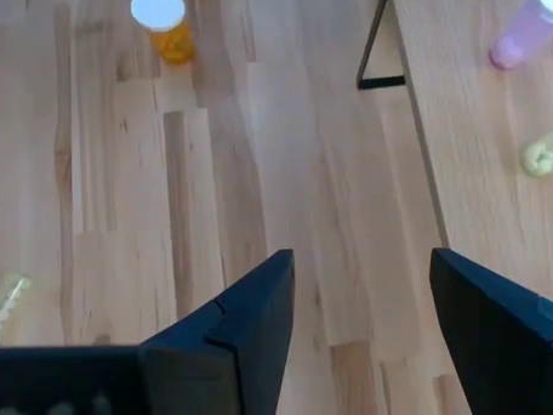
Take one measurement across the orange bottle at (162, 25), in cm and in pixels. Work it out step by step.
Real size ~ 4.0 cm
Edges: (149, 35), (185, 10)
Apparent size = sqrt((185 - 149)**2 + (35 - 10)**2) = 44 px
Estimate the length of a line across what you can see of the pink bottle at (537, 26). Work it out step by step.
Real size ~ 2.6 cm
Edges: (520, 10), (550, 38)
Apparent size = sqrt((550 - 520)**2 + (38 - 10)**2) = 41 px
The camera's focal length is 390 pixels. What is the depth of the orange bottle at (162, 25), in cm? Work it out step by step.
Depth = focal length * real size / apparent size = 390 * 4.0 / 44 = 35.5 cm
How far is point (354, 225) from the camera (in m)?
0.391
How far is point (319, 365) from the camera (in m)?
0.358
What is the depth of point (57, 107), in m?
0.386
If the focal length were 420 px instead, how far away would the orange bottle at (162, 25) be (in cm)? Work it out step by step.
Depth = focal length * real size / apparent size = 420 * 4.0 / 44 = 38.2 cm
